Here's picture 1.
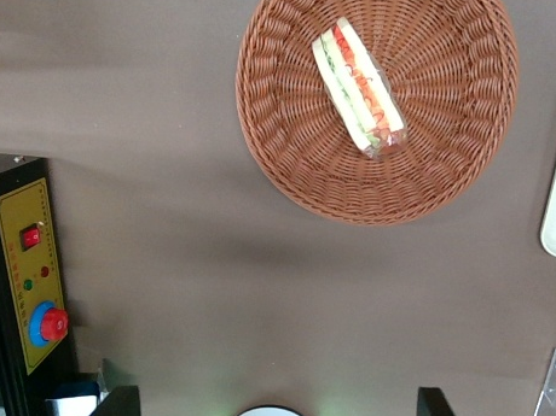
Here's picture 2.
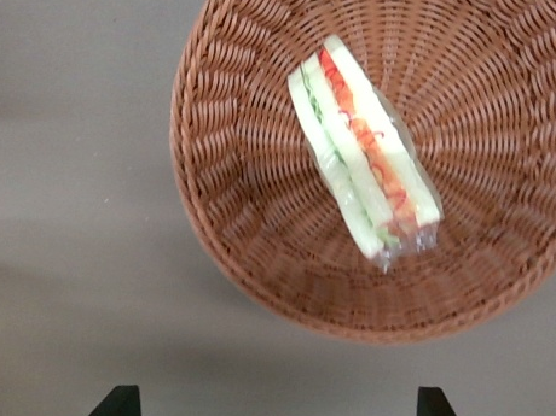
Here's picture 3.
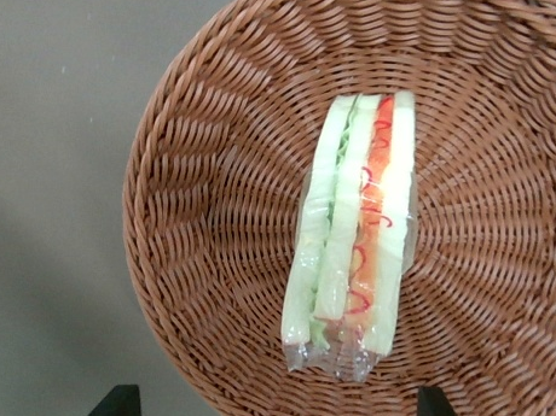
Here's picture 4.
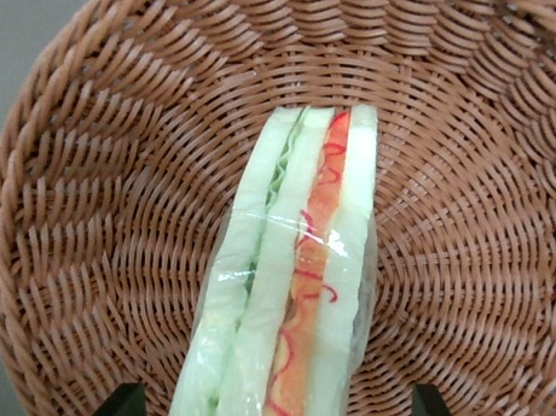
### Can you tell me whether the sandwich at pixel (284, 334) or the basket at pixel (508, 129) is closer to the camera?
The sandwich.

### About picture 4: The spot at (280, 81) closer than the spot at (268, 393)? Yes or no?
No

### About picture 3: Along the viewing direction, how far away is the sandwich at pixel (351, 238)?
That's 0.206 m.

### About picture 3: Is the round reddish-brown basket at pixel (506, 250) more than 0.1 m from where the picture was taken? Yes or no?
Yes

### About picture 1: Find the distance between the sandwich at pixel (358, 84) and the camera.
The camera is 0.454 m from the sandwich at pixel (358, 84).

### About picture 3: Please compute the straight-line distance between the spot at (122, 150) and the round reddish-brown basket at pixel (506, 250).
Just about 0.259 m.

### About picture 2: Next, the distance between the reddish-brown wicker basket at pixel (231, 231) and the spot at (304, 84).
It comes to 0.119 m.

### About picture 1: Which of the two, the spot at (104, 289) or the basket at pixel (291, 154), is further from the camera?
It would be the spot at (104, 289).

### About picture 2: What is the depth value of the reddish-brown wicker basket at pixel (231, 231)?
0.353 m from the camera.

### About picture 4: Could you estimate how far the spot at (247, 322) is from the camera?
It's 0.140 m away.

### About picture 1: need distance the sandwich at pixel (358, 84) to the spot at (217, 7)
My estimate is 0.195 m.

